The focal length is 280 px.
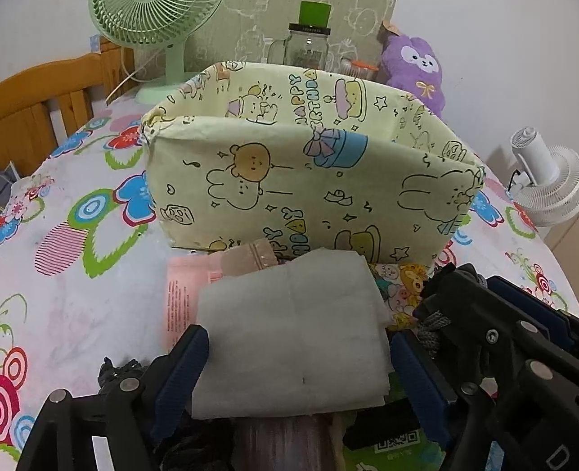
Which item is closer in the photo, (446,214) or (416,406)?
(416,406)

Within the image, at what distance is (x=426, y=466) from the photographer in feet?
0.270

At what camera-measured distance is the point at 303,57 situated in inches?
15.89

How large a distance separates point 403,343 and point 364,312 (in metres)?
0.023

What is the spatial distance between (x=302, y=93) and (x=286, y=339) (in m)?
0.225

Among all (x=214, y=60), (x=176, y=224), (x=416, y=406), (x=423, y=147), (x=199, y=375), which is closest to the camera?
(x=416, y=406)

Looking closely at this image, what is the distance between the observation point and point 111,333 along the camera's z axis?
13.7 cm

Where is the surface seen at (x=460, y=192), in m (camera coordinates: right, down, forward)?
(0.099, -0.027, 0.138)

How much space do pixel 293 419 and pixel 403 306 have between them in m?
0.089

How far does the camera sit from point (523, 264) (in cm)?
22.6

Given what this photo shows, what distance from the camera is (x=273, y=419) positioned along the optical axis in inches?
4.13

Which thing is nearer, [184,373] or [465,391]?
[465,391]

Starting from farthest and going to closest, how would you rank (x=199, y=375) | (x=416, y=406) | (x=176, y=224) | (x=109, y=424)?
1. (x=176, y=224)
2. (x=199, y=375)
3. (x=416, y=406)
4. (x=109, y=424)

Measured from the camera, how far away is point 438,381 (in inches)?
2.69

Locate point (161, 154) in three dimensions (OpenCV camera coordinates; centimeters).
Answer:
(-6.5, -4.2, 12.5)

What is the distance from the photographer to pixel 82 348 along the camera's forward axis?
0.412ft

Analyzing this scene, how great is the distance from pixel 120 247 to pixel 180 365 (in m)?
0.143

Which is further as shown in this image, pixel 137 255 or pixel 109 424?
pixel 137 255

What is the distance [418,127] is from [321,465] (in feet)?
0.812

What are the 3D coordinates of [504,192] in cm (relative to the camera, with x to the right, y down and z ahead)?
(34.5, -7.7, 34.4)

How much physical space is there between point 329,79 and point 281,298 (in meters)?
0.215

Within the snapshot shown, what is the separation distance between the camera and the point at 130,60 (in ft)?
1.494

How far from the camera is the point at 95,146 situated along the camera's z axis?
292 millimetres
